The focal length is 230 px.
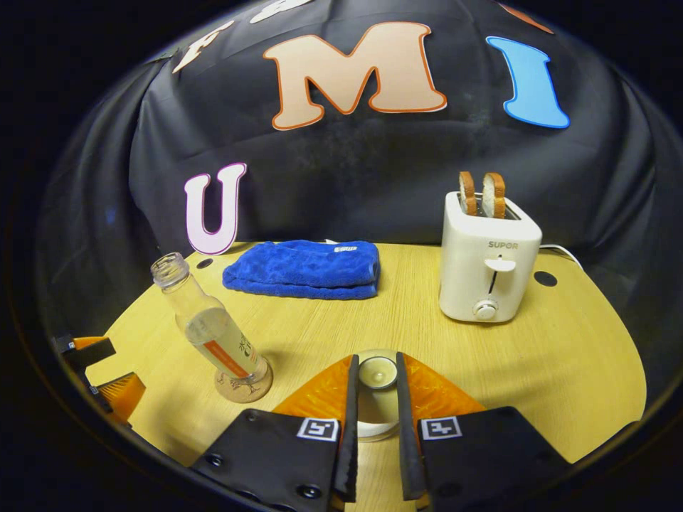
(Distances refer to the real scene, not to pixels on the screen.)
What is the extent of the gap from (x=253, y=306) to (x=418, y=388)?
38.6 centimetres

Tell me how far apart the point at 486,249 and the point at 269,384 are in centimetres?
33.3

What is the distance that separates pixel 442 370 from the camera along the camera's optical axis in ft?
0.747

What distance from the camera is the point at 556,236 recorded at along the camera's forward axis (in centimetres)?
35.2

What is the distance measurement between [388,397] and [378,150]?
19.56 inches

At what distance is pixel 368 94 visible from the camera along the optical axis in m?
0.360

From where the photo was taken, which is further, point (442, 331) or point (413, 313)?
point (413, 313)

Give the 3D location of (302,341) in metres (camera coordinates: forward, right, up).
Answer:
(0.319, -0.062, -0.145)

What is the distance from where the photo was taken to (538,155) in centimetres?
29.5

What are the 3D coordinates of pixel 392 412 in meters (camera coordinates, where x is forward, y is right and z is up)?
(0.098, 0.024, -0.100)

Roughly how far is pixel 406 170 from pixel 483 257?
313mm

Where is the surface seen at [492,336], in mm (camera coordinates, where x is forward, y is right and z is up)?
(254, 212, -131)

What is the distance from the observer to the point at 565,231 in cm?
33.3

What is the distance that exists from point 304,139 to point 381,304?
44.7 cm

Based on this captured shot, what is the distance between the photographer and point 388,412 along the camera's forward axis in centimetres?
9.8

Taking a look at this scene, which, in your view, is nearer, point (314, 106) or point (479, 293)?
point (479, 293)

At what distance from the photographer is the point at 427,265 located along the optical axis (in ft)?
1.500

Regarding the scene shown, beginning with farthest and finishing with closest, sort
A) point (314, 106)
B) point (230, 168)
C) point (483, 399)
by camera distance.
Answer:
point (230, 168) > point (314, 106) > point (483, 399)

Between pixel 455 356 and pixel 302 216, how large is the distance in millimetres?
522

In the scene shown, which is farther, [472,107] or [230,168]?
[230,168]

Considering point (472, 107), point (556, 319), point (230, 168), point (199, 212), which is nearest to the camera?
point (556, 319)

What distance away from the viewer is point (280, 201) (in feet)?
1.967

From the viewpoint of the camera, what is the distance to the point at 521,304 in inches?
11.32
